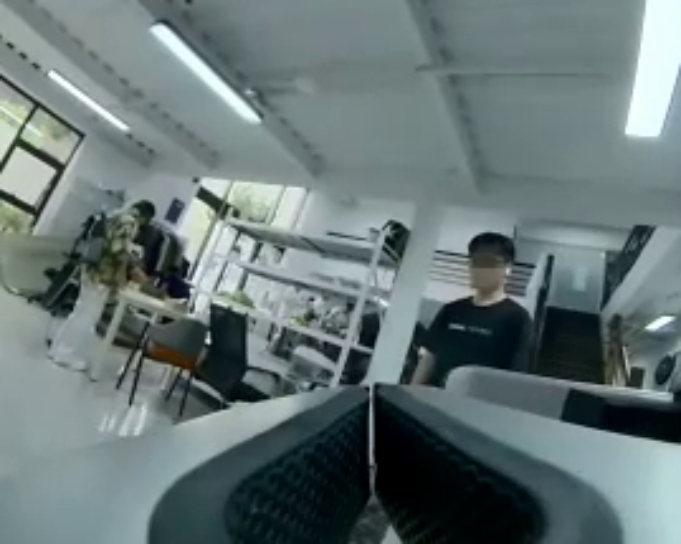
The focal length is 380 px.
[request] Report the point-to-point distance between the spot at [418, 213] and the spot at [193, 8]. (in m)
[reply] 4.05 m
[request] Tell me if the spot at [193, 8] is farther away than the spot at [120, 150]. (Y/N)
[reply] N
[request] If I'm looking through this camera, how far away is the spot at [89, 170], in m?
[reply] 7.22 m
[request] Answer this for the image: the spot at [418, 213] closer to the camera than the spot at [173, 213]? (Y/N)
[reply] Y
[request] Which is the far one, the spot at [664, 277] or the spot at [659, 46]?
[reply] the spot at [664, 277]
